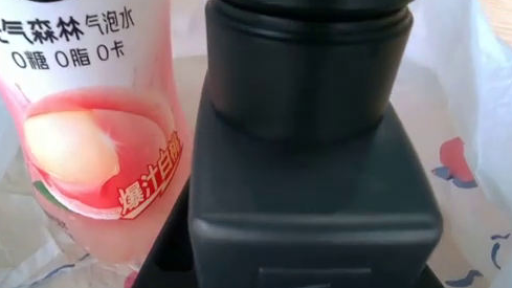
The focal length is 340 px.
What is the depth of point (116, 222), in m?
0.125
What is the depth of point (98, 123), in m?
0.100
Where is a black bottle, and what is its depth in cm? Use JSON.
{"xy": [315, 220], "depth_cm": 5.2}
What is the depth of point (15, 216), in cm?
15.3
